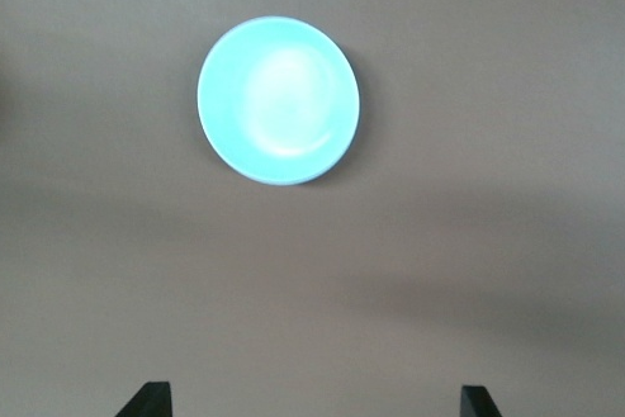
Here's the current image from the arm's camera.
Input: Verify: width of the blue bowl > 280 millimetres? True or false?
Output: false
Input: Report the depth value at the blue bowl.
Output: ~398 millimetres
